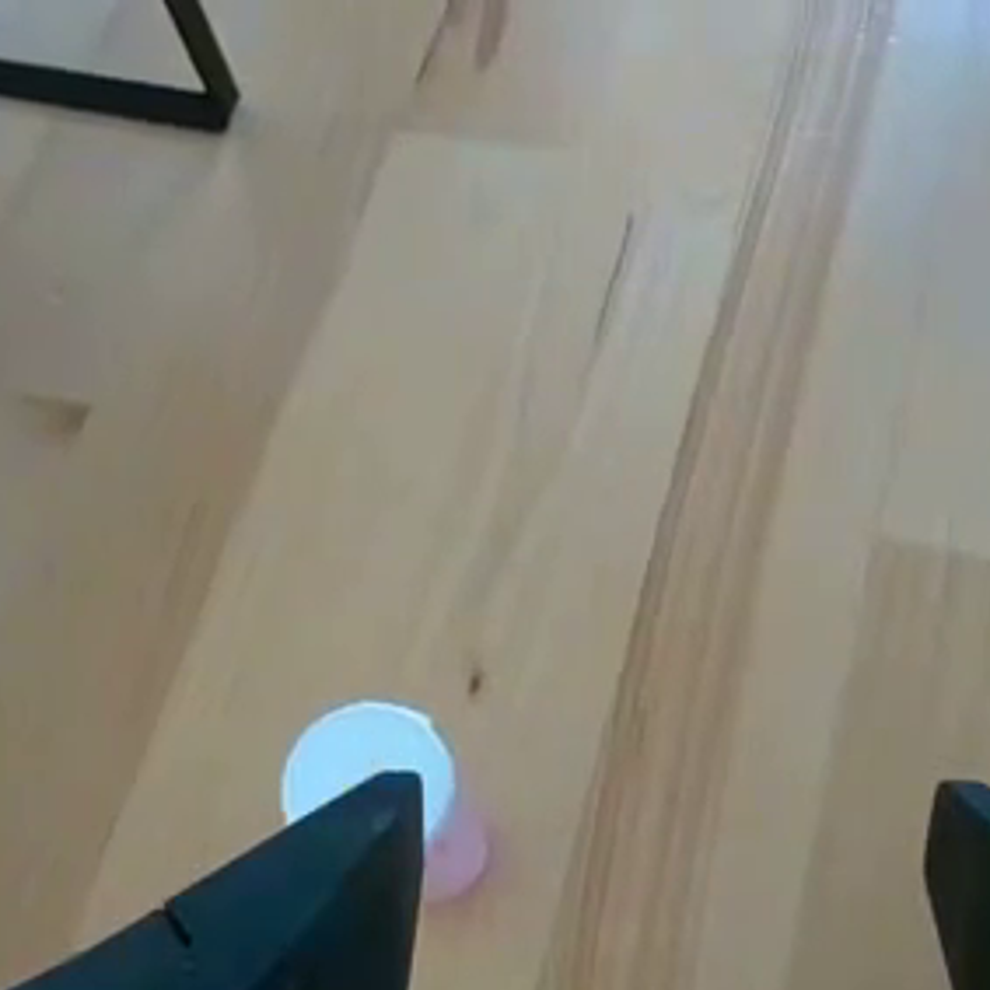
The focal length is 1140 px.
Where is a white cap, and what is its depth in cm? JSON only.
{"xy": [376, 736], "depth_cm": 17.6}
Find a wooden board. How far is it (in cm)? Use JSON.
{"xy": [533, 397], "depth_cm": 26.5}
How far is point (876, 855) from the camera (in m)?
0.226
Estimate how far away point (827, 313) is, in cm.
27.0
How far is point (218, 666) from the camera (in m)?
0.246
